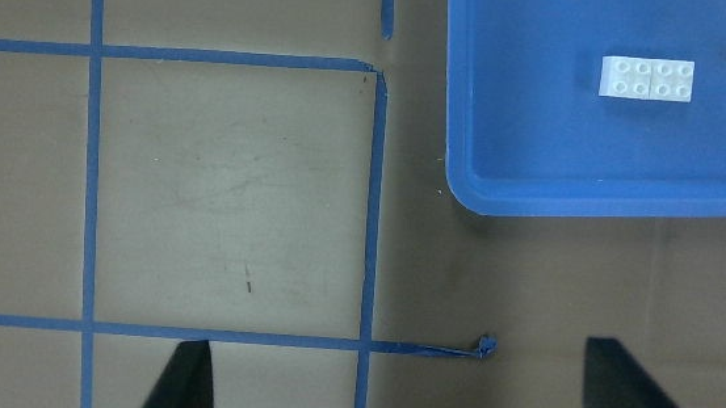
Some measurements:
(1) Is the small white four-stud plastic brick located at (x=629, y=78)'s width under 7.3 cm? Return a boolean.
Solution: true
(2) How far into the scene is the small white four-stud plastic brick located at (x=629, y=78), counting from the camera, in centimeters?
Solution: 47.9 cm
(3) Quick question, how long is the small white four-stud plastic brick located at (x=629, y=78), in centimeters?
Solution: 7.0 cm
